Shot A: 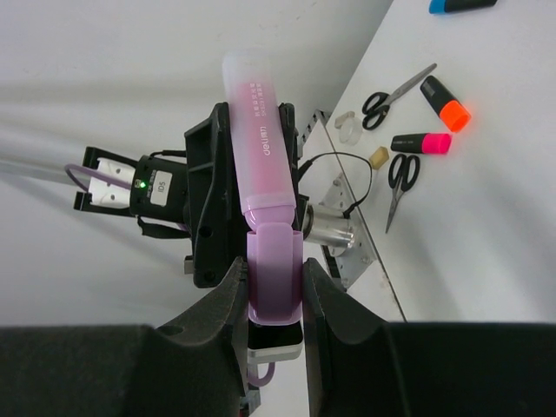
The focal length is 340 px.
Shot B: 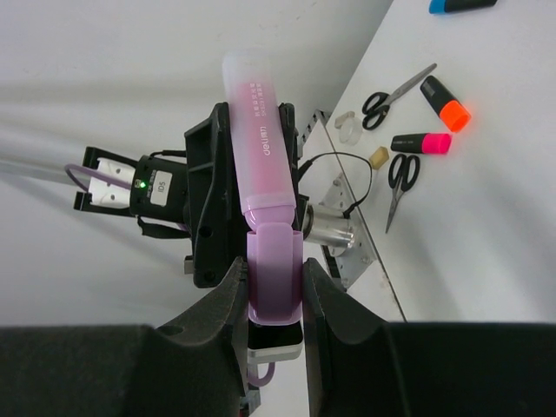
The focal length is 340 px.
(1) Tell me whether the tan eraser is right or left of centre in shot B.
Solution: Right
